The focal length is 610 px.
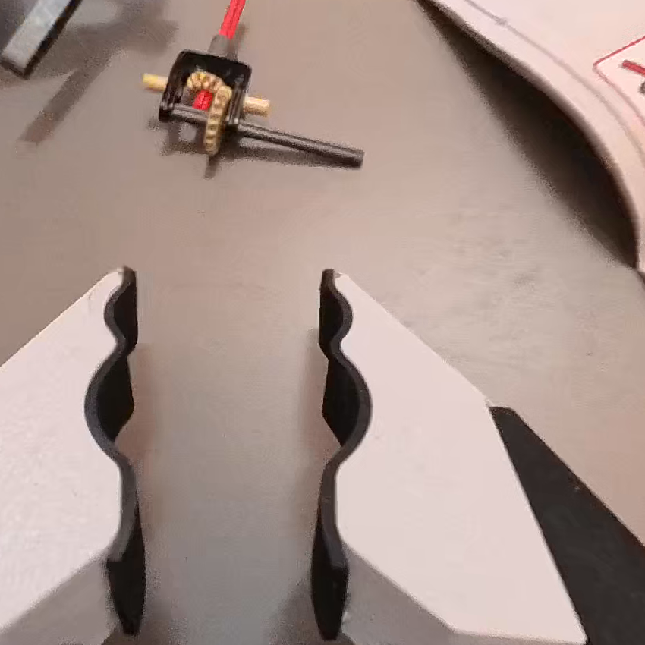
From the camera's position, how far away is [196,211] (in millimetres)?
187

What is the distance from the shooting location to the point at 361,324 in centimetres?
11.3

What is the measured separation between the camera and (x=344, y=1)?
212 mm

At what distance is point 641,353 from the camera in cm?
17.4

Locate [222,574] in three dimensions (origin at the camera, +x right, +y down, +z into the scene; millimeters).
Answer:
(-28, 65, 154)

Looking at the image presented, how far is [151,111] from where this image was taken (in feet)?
0.65

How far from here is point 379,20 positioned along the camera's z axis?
0.21 m

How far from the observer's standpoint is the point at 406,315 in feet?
0.58

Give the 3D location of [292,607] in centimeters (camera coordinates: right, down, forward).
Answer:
(-1.0, 7.1, 15.2)

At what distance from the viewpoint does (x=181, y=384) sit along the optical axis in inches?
6.70

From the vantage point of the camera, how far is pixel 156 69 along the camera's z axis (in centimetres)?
20.5
